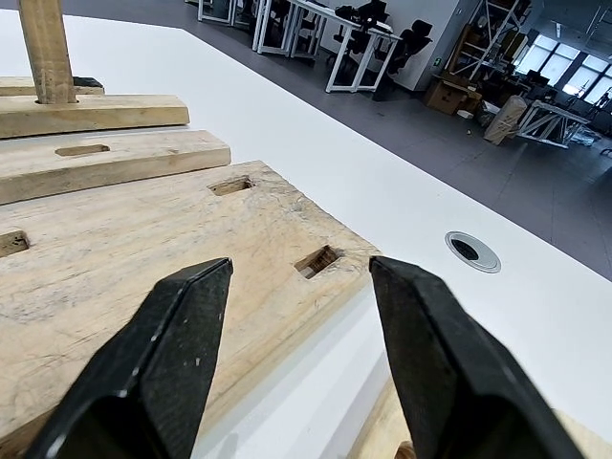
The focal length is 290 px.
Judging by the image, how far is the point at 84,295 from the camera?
122 mm

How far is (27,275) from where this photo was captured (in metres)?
0.121

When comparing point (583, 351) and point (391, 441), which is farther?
point (583, 351)

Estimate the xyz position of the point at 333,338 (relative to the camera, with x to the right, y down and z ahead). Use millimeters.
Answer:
(18, 53, 172)

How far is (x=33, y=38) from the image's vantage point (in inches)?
7.60

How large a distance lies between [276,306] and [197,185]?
0.107 meters

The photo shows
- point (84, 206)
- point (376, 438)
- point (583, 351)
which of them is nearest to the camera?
point (376, 438)

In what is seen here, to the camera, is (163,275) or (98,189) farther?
(98,189)

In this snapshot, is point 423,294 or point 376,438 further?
point 376,438

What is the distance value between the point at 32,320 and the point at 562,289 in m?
0.406

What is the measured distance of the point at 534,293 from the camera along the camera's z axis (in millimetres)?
272

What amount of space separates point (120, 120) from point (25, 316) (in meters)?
0.209

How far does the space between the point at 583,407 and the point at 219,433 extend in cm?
23.6

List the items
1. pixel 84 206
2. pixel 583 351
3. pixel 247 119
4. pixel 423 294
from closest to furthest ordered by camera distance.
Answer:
pixel 423 294
pixel 84 206
pixel 583 351
pixel 247 119

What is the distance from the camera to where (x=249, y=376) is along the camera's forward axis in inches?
4.91

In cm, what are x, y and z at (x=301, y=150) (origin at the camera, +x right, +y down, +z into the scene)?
(-0.1, -11.8, 35.1)

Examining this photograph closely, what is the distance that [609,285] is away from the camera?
32.3 cm

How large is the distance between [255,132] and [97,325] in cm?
29.2

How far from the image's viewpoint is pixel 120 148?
0.695 feet

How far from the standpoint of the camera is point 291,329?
0.140 m

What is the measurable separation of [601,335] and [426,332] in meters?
0.313

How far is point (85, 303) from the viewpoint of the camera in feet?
0.394

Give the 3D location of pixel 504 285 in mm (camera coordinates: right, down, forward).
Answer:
(186, 34, 268)
